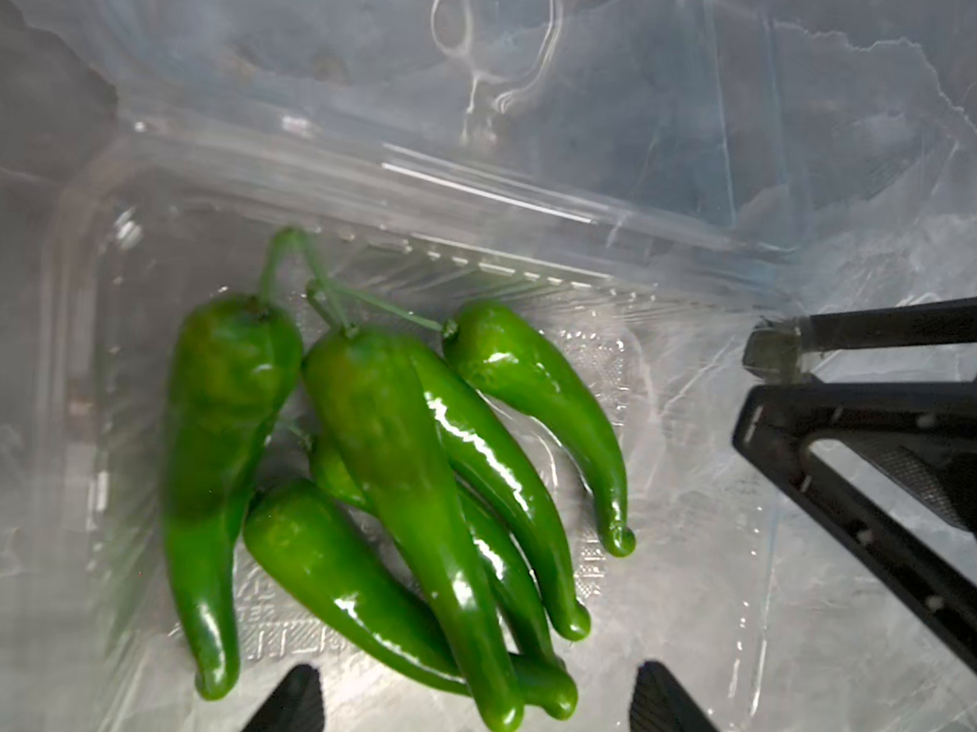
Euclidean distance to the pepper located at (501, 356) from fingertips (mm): 75
